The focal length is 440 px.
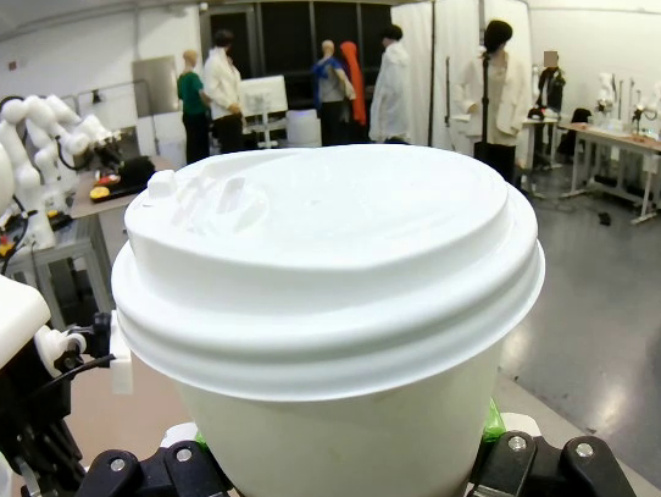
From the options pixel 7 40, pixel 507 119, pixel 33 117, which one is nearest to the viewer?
pixel 33 117

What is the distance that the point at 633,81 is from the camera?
4.063 m

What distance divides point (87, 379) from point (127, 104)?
231.72 inches

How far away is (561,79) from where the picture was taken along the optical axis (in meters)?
5.058

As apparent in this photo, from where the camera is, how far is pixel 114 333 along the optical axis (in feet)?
0.872

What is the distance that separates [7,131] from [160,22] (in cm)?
475.1

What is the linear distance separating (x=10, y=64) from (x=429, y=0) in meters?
5.515

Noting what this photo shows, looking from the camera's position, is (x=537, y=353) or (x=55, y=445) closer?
(x=55, y=445)

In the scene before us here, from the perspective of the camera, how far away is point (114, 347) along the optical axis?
0.836 feet

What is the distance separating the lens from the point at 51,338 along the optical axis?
0.239 m

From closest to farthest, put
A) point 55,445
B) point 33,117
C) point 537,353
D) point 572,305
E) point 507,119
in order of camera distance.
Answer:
1. point 55,445
2. point 33,117
3. point 537,353
4. point 572,305
5. point 507,119

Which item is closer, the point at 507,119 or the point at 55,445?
the point at 55,445

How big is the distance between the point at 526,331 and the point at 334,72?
165.79 inches

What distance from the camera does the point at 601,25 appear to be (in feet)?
14.430

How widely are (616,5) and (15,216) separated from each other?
6.455 metres

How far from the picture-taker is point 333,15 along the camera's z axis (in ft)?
20.774

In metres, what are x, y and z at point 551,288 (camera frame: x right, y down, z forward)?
(1.484, 0.258, 2.723)

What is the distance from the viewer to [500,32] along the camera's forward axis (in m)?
2.679

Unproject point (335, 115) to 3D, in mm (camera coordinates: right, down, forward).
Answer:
(69, -1716, 5570)

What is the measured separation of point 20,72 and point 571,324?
21.920ft

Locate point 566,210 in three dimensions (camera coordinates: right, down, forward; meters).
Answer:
(2.399, -0.406, 4.087)

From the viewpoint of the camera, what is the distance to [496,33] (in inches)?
105.99

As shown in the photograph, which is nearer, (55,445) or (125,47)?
(55,445)
